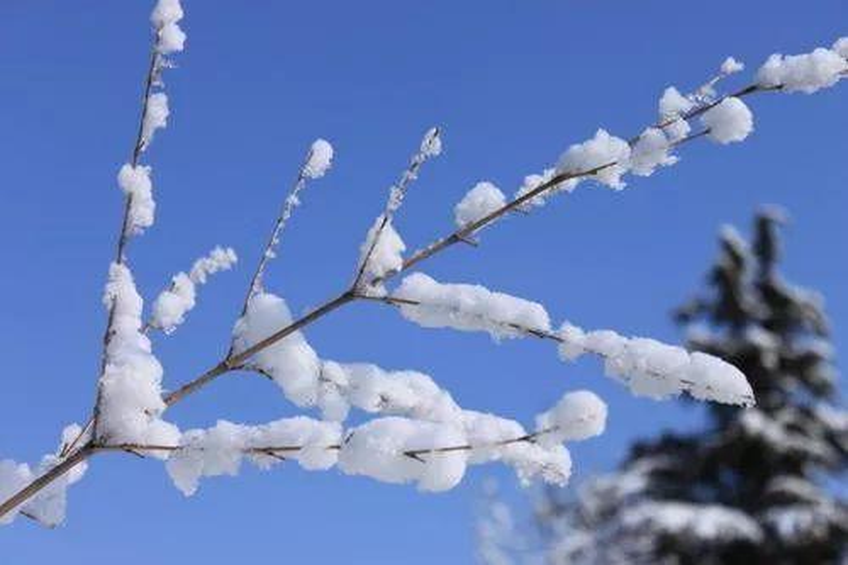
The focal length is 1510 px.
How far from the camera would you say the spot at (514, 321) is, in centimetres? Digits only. 61.1
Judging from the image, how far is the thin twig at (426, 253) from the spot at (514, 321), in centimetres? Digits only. 4.6
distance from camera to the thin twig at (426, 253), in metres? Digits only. 0.601
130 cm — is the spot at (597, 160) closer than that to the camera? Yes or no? Yes.
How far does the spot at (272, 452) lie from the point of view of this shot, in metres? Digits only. 0.599
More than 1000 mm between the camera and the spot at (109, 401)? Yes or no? No.
